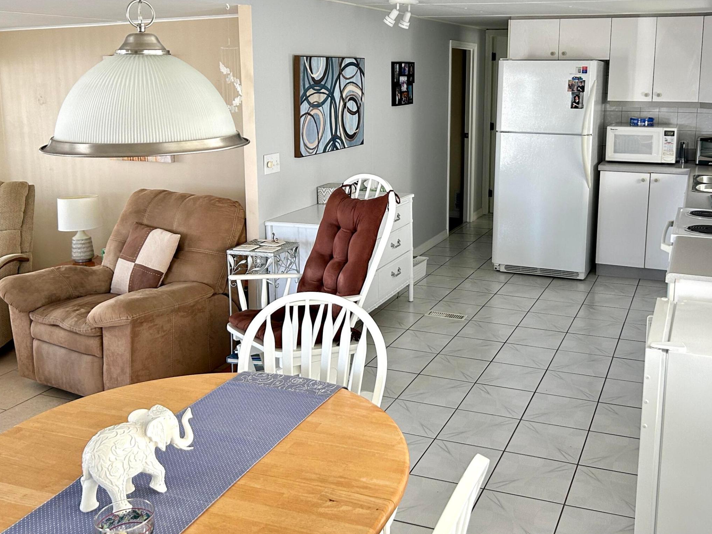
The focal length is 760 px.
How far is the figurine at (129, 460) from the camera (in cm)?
167.9
